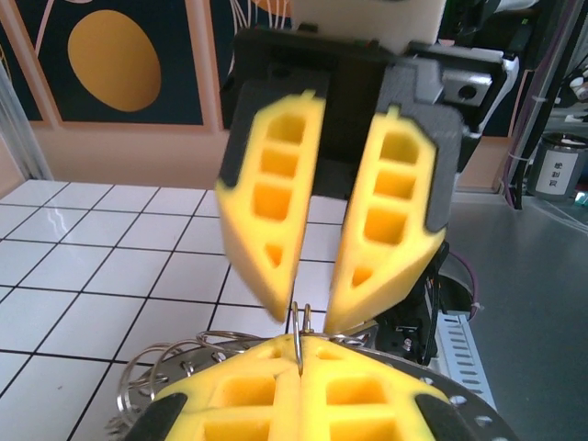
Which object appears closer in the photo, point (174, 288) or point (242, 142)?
point (242, 142)

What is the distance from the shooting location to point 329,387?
0.07 meters

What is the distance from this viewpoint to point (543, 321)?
1.542ft

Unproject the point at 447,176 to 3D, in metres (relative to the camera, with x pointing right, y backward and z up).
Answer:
(0.044, -0.102, 0.013)

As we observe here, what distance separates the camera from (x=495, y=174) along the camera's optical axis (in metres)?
0.72

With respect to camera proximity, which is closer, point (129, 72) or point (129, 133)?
point (129, 72)

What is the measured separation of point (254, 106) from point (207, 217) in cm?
57.0

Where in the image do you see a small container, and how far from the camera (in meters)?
[556,170], 0.656 meters

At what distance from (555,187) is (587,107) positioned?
22.07 inches

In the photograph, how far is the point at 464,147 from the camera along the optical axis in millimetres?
137

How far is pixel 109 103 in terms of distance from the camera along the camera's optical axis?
73.0cm

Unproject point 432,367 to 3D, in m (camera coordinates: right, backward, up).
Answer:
(0.162, -0.418, -0.167)

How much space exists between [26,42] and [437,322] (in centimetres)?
85.8

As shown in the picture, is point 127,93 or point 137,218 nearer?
point 137,218

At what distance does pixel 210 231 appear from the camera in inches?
24.81

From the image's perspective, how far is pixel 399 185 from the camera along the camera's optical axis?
0.10 meters

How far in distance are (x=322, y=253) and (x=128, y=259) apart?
306 millimetres

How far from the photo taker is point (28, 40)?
674 mm
